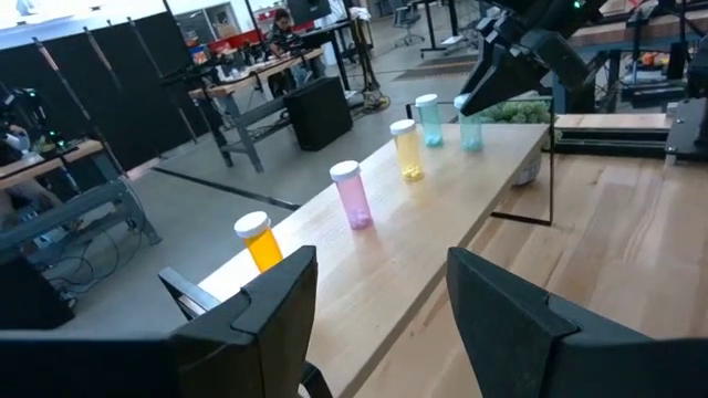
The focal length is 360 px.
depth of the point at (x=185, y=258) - 244.2 cm
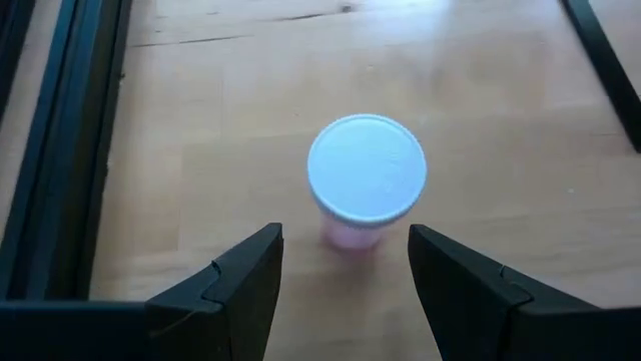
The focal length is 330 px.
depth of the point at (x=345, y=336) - 11.7 cm
